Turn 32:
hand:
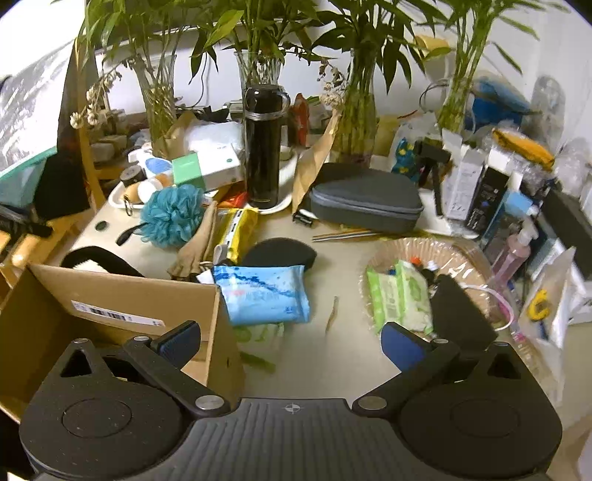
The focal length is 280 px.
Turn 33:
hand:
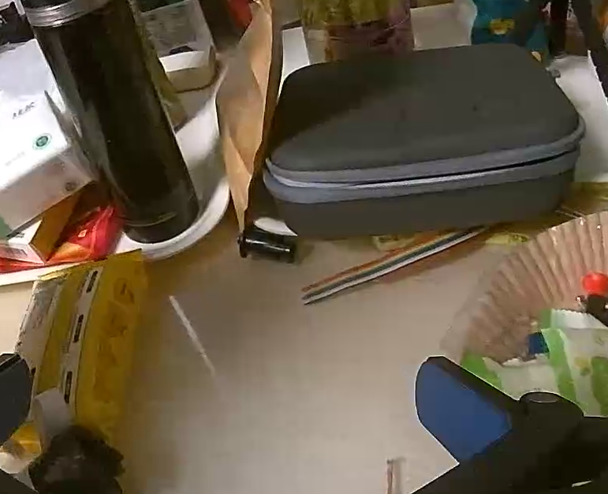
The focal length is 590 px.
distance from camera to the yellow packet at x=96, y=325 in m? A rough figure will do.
0.34 meters
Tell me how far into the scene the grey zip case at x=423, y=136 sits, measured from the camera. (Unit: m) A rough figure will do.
0.35 meters
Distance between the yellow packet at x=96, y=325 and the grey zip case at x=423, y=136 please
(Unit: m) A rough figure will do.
0.23 meters
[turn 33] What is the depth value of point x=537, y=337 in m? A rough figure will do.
0.32 meters
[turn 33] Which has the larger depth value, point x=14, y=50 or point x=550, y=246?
Point x=14, y=50
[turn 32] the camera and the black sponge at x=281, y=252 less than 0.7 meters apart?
Yes
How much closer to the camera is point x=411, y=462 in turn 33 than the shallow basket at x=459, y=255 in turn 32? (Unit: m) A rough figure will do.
0.13 meters
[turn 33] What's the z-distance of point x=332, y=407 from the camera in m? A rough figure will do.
0.33 meters
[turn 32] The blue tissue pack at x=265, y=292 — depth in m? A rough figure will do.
0.36 meters
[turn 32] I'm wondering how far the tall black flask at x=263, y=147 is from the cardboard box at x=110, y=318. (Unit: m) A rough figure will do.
0.36 meters
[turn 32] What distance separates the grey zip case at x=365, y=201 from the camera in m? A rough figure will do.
0.45 meters
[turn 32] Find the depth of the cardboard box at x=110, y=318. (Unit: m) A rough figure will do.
0.25 meters
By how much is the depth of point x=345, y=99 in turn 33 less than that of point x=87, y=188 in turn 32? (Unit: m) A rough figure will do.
0.29 meters
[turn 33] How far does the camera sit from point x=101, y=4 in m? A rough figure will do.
0.31 meters
